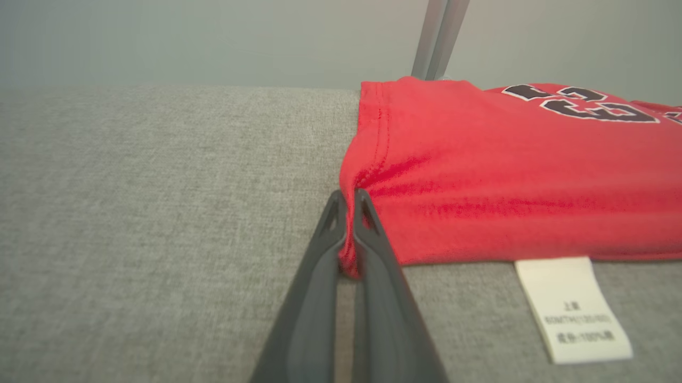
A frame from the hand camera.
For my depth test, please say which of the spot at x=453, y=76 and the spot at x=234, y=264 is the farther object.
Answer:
I'd go with the spot at x=453, y=76.
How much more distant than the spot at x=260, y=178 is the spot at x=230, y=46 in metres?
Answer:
Roughly 0.319 m.
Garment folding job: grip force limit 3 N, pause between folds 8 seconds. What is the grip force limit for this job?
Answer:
The grip force limit is 3 N.
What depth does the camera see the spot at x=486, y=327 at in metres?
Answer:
Maybe 0.075 m.
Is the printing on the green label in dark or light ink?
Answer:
The label is white, not green, and its printing is dark.
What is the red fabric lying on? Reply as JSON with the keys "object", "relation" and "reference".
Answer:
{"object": "red fabric", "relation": "on", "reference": "grey surface"}
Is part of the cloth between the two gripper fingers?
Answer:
Yes, a folded edge of the cloth is between the two gripper fingers.
